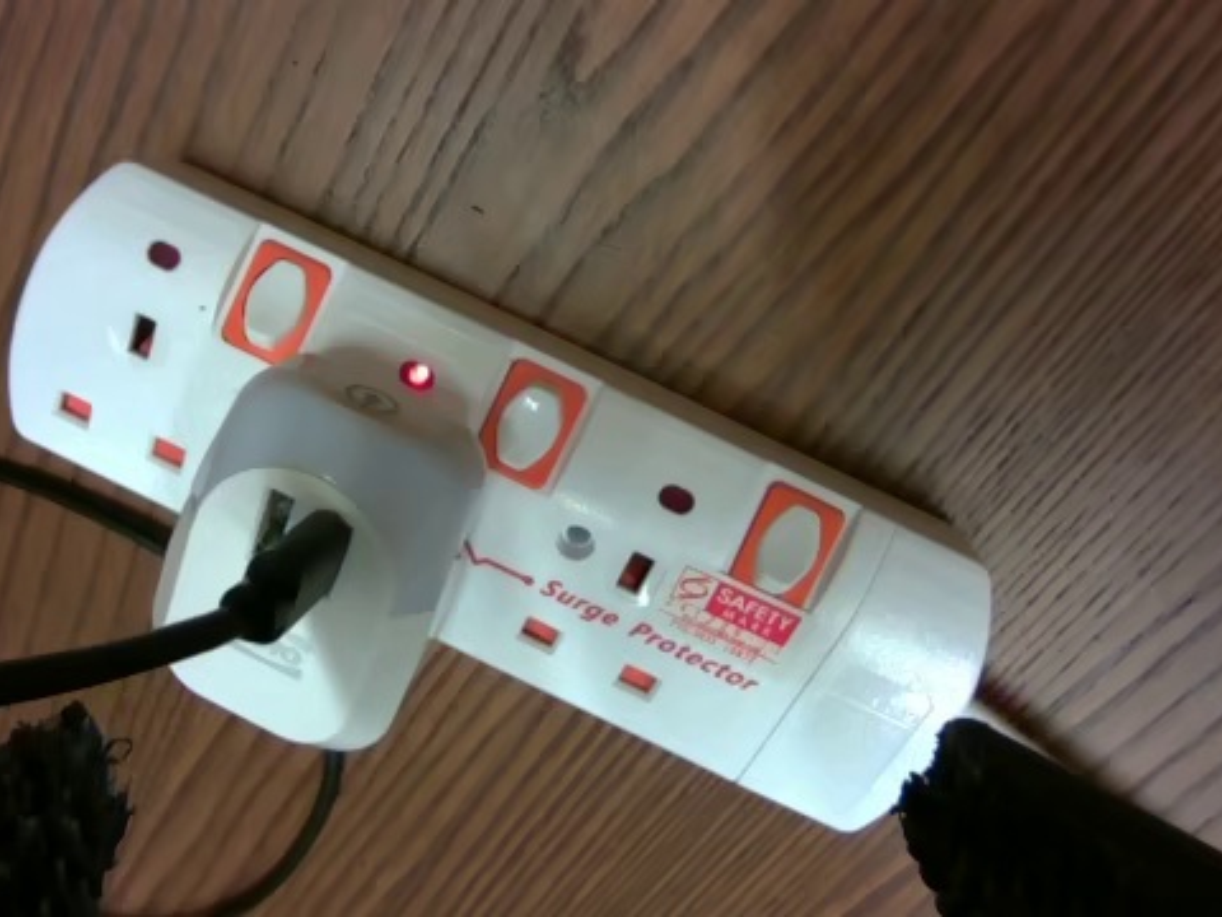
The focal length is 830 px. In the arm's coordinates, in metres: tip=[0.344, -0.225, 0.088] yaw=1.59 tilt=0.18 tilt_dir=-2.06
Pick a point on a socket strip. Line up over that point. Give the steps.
Socket strip: at (701, 587)
Going straight down, the gripper lands at: (588, 522)
Offset right in the image ≈ 0.023 m
Offset up in the image ≈ -0.011 m
Image right, in the arm's axes = (cos(yaw), sin(yaw)) = (cos(1.59), sin(1.59)) = (-0.019, 1.000)
Image up, in the arm's axes = (-sin(yaw), cos(yaw)) = (-1.000, -0.019)
Move = offset right · image right + offset up · image up = 0.023 · (-0.019, 1.000) + (-0.011) · (-1.000, -0.019) = (0.011, 0.023) m
New position = tip + move = (0.344, -0.225) + (0.011, 0.023) = (0.355, -0.202) m
Length of the move = √(0.011² + 0.023²) = 0.025 m
Lined up before moving (within 0.02 m)? 0.025 ≥ 0.02, so no
